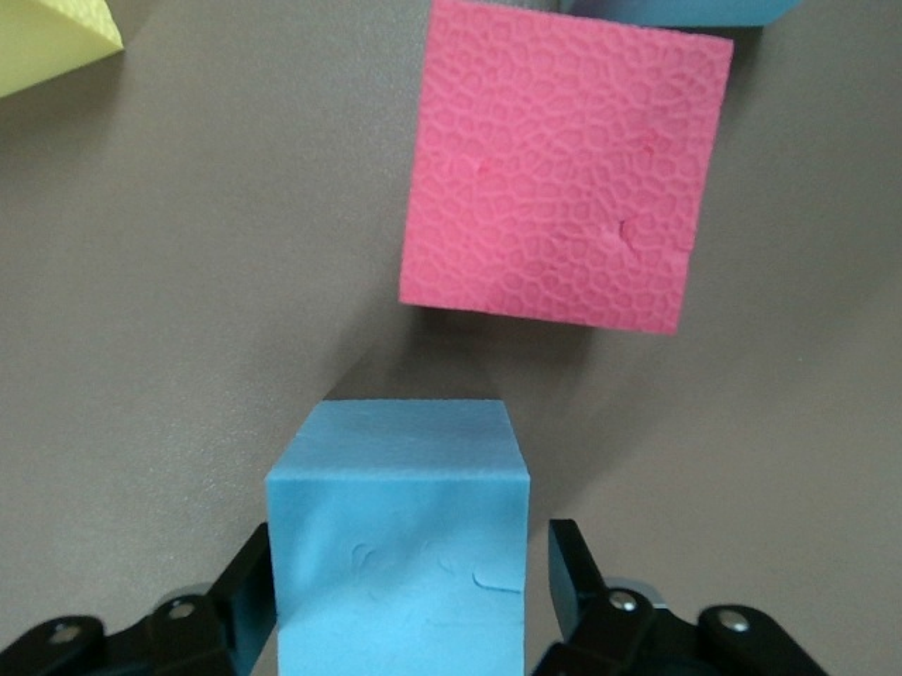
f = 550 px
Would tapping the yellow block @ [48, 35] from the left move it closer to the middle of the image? Yes
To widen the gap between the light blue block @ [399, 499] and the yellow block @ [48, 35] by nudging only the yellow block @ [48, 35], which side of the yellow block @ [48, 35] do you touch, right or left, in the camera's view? Right
